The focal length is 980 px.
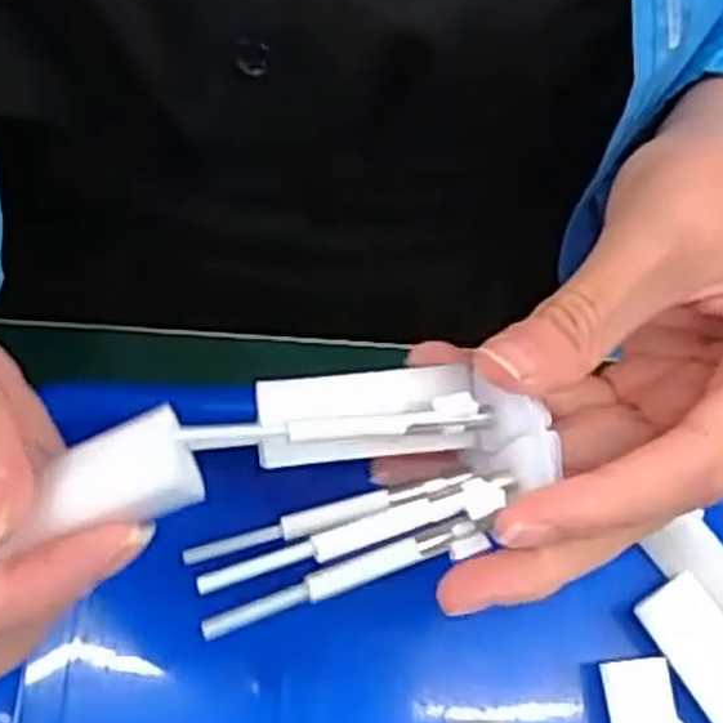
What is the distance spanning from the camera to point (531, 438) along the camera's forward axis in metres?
0.194

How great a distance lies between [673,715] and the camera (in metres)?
0.263

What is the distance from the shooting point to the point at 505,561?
0.204 metres

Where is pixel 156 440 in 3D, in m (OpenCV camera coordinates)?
(-0.039, 0.015, 0.184)

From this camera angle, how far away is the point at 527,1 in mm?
213

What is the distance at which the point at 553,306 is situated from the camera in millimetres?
203

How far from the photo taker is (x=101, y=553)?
0.176 meters

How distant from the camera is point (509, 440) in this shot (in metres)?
0.200

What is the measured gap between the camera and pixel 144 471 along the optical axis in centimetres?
18.3

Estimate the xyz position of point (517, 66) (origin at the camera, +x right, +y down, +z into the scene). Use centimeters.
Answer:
(3.6, -6.9, 22.7)

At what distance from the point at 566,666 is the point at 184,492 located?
0.142 metres

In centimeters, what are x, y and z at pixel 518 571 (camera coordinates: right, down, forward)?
(3.2, 4.3, 20.4)

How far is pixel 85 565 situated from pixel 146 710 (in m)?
0.122

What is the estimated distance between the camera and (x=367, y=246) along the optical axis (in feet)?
1.072
